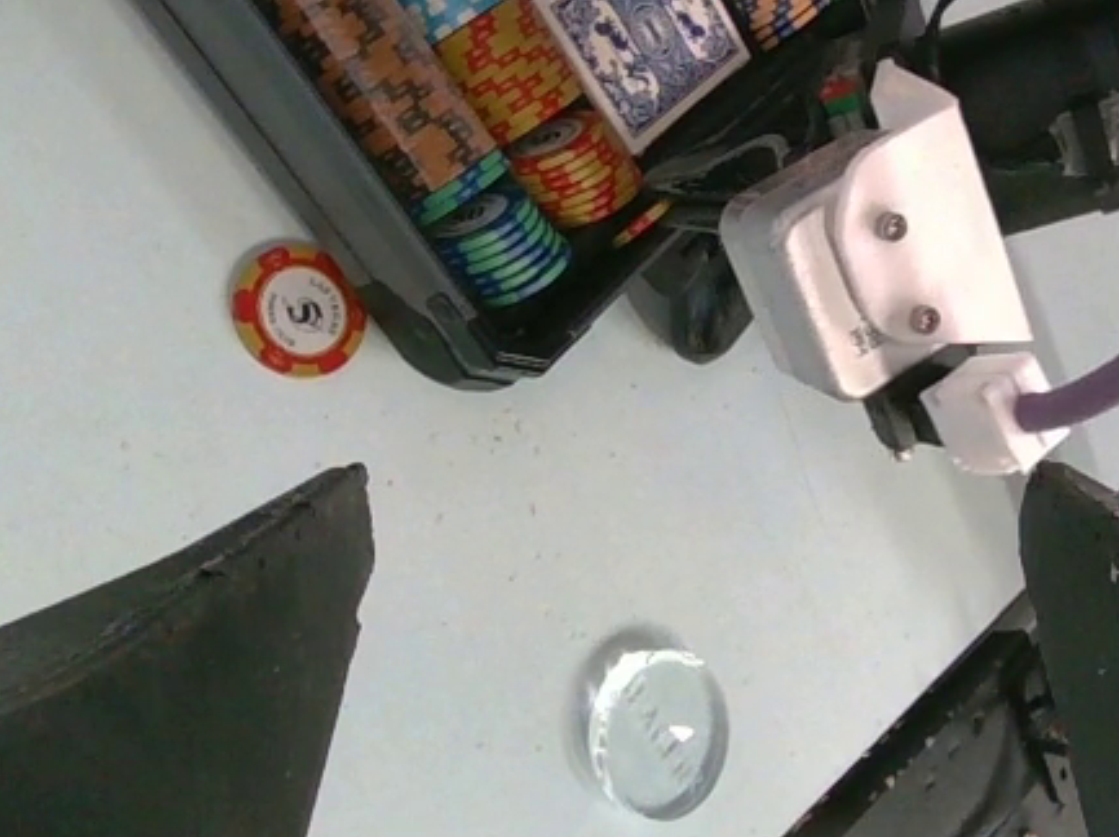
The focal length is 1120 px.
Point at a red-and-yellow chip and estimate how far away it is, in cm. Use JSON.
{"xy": [295, 306], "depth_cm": 32.7}
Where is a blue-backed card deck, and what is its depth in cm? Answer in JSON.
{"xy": [637, 16], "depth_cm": 41.5}
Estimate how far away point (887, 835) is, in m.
0.464
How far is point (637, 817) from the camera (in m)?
0.381
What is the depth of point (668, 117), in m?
0.415
